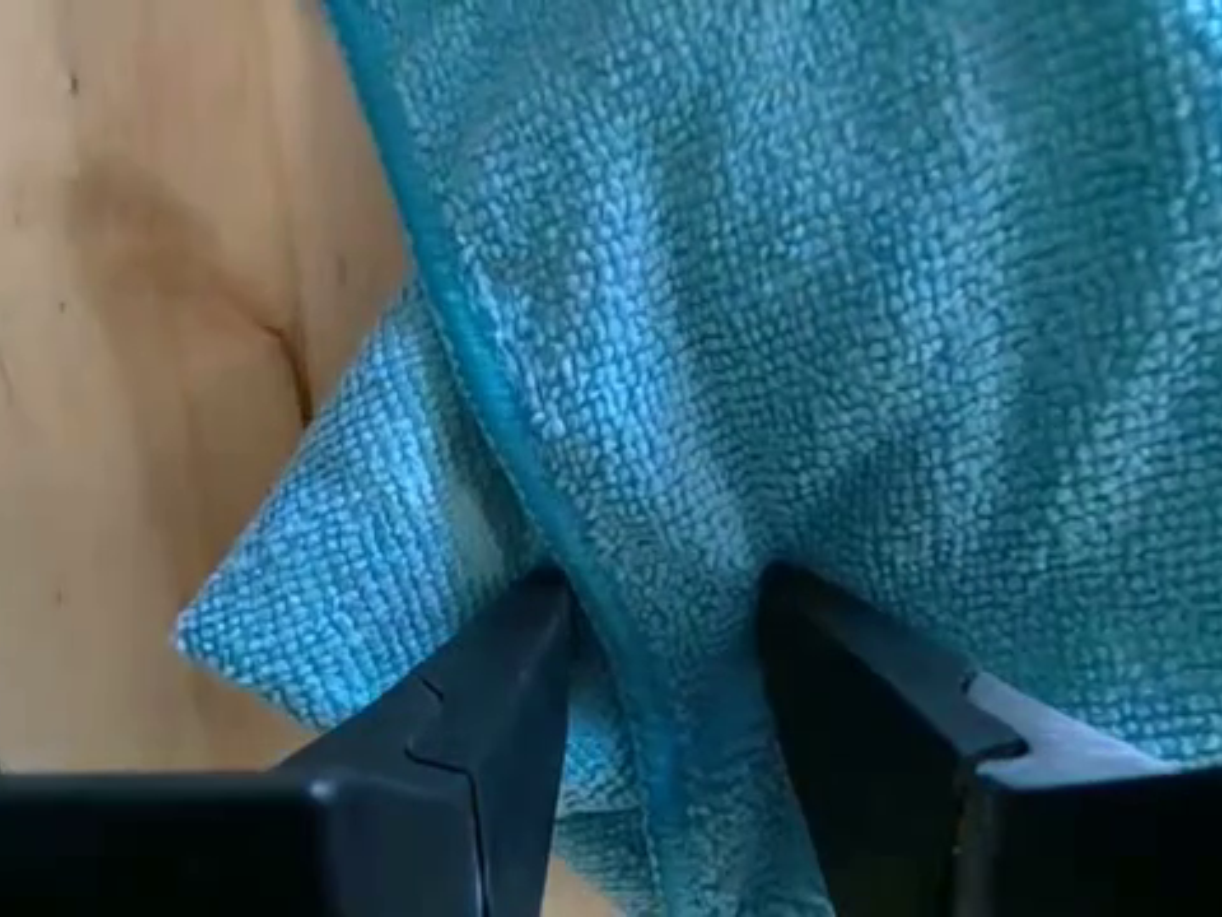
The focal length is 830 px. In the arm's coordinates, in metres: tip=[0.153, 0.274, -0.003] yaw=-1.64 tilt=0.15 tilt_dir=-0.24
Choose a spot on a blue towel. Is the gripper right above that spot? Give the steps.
Blue towel: at (899, 301)
Where the gripper would land: (679, 600)
Offset right in the image ≈ 0.021 m
Offset up in the image ≈ 0.039 m
Image right, in the arm's axes = (cos(yaw), sin(yaw)) = (cos(-1.64), sin(-1.64)) = (-0.069, -0.998)
Image up, in the arm's axes = (-sin(yaw), cos(yaw)) = (0.998, -0.069)
Move = offset right * image right + offset up * image up = 0.021 * (-0.069, -0.998) + 0.039 * (0.998, -0.069) = (0.037, -0.024) m
New position = tip + move = (0.153, 0.274) + (0.037, -0.024) = (0.190, 0.250) m
Length of the move = sqrt(0.037^2 + (-0.024)^2) = 0.044 m
Lined up (within 0.02 m)? 0.044 >= 0.02, so no
